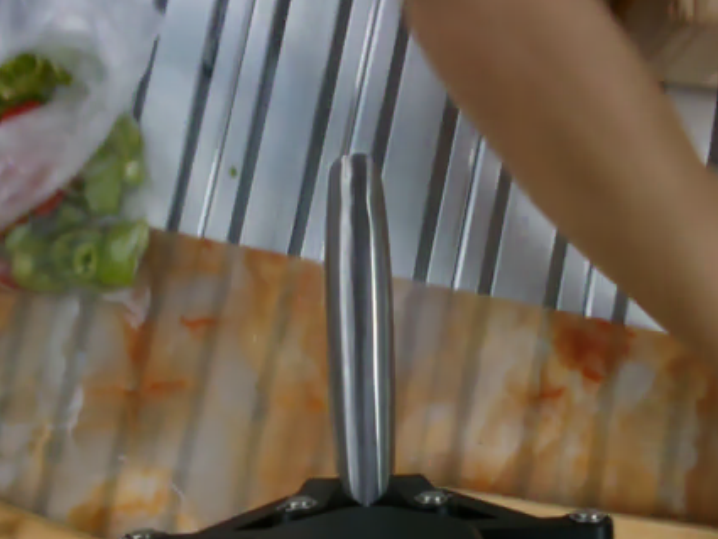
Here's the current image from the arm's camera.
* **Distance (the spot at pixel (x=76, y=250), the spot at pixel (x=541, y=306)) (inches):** 11.1
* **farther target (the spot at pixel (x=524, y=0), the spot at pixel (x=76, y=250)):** spot at pixel (x=76, y=250)
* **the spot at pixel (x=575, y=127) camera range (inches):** 12.6
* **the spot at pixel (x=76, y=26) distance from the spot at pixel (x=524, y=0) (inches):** 10.7
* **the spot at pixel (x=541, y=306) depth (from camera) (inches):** 18.1
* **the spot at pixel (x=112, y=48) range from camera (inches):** 17.5
